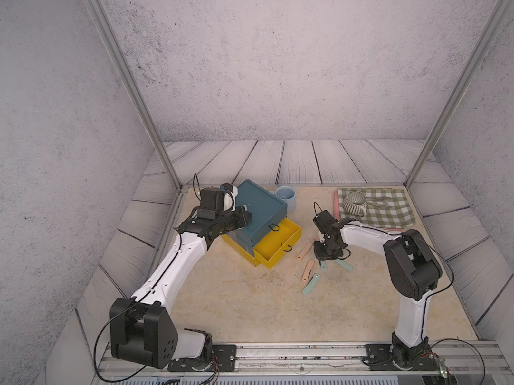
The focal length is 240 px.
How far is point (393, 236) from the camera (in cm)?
56.9
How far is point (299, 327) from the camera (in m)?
0.809
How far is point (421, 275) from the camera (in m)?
0.523
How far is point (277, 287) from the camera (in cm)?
89.6
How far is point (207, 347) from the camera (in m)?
0.658
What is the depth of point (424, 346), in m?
0.651
